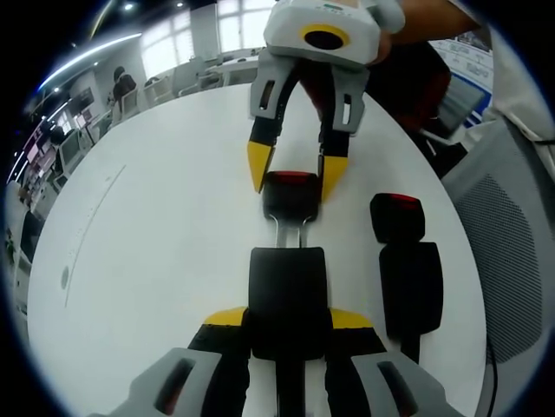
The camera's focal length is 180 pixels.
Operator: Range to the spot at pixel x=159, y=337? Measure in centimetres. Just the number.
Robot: 10.7
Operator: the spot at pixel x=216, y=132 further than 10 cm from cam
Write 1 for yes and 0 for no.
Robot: 1
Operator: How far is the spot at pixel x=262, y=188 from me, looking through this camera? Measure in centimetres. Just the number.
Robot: 17.8
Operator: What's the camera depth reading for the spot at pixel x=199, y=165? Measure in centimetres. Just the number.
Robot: 22.5
